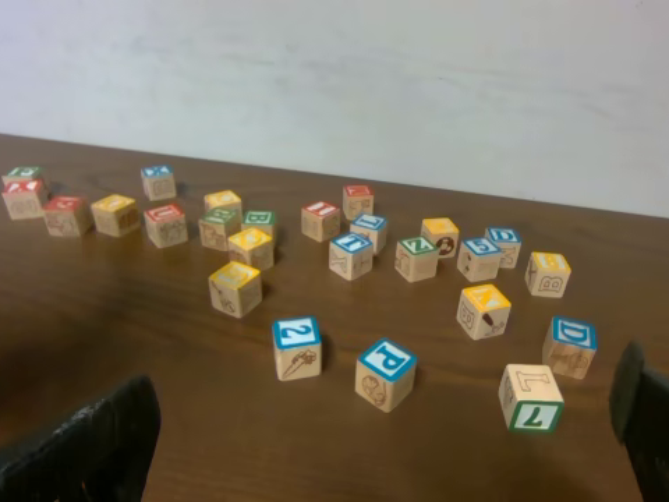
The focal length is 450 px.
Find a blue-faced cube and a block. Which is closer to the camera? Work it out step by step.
Blue-faced cube: at (570, 342), depth: about 32.5 cm
Block: at (388, 363), depth: about 29.3 cm
Comparison: 29.3 < 32.5
Answer: block
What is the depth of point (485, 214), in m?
0.563
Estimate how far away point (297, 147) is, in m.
0.621
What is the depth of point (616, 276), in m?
0.463
